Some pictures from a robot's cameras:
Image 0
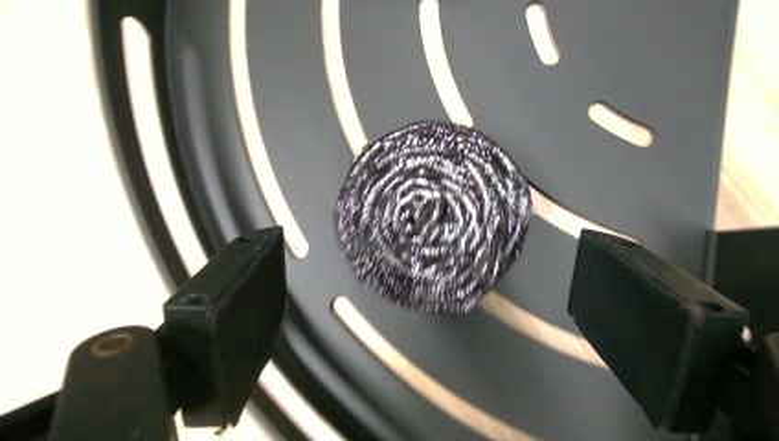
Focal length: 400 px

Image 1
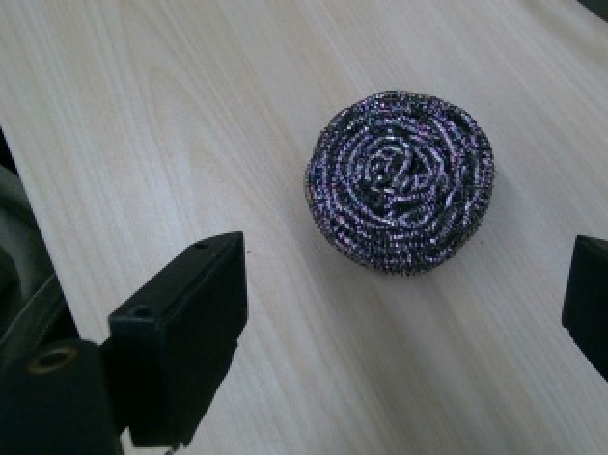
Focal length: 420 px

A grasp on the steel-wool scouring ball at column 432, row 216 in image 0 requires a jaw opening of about six centimetres.
